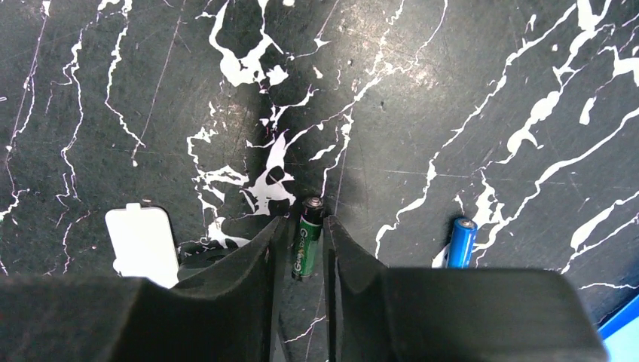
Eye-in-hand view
the spot at pixel (288, 108) camera range: 5 in
the spot at pixel (370, 32) distance from viewpoint: 5 in
distance camera to the spot at pixel (204, 174): 5 in
distance the spot at pixel (394, 121) to the spot at pixel (204, 174): 3 in
the spot at pixel (370, 32) → the spot at pixel (402, 99) length: 1 in
